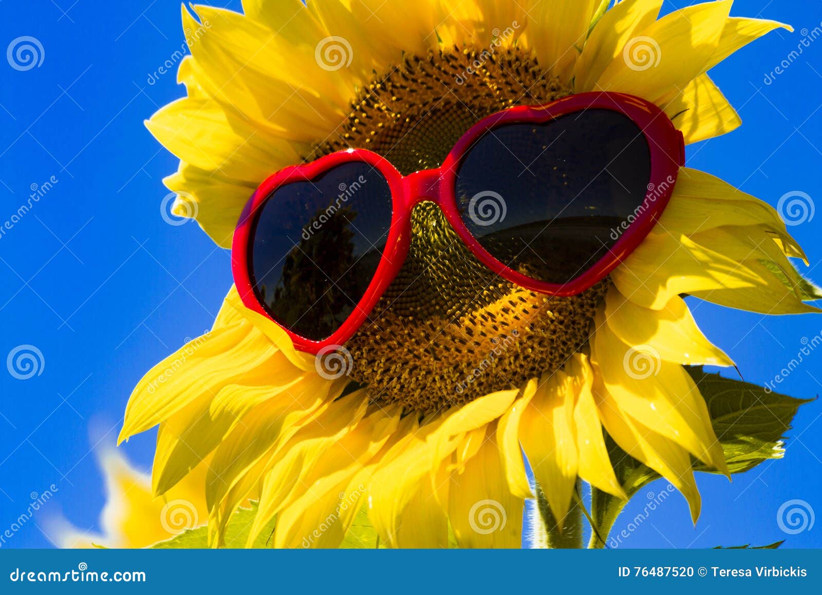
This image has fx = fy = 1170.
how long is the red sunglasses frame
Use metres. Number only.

0.150

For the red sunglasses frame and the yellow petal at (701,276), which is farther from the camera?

red sunglasses frame

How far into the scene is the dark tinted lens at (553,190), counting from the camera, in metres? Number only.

0.353

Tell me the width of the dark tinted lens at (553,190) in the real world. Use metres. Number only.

0.059

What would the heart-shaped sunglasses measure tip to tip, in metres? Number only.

0.146

